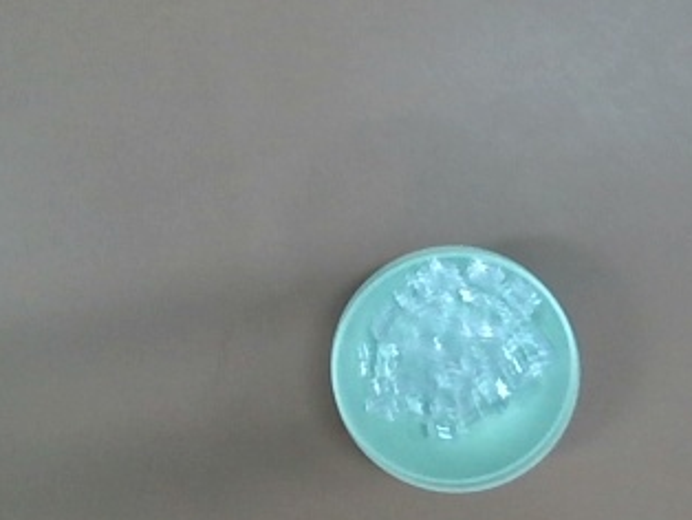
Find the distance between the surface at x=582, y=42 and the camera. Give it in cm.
about 48.0 cm
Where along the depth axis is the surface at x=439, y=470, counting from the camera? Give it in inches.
about 18.6 in
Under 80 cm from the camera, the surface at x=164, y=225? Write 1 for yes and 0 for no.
1
